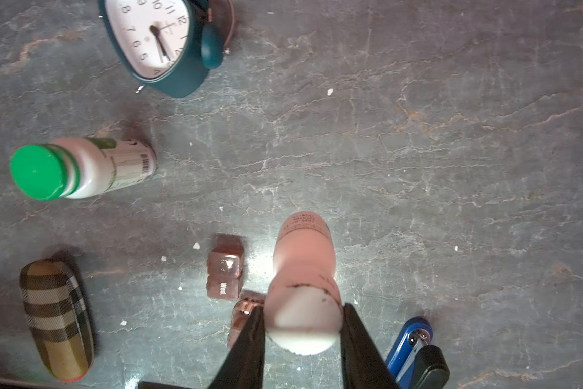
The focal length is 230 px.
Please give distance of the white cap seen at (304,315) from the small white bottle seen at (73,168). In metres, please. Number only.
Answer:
0.213
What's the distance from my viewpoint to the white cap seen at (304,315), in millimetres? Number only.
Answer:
85
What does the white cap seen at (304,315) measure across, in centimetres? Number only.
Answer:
2.9
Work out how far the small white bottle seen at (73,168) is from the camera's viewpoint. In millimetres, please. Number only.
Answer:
181
